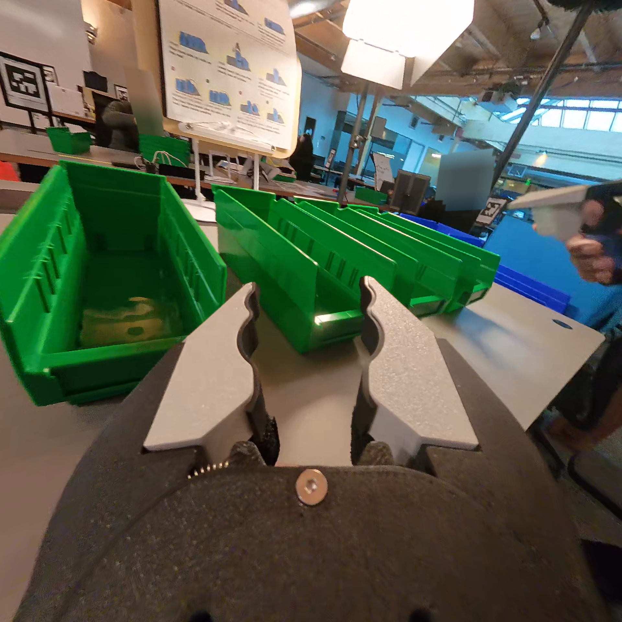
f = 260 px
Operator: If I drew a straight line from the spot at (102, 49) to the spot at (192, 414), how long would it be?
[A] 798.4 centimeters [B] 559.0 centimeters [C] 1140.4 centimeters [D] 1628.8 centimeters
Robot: [A] 798.4 centimeters
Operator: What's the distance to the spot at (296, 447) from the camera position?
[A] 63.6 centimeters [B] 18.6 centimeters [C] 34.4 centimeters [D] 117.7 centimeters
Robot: [B] 18.6 centimeters
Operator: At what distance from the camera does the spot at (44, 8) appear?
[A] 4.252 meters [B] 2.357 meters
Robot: [A] 4.252 meters
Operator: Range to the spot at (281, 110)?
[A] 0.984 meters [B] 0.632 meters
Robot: [B] 0.632 meters
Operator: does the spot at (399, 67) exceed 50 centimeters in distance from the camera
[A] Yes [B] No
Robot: [A] Yes
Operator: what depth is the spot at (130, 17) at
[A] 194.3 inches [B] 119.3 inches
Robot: [A] 194.3 inches
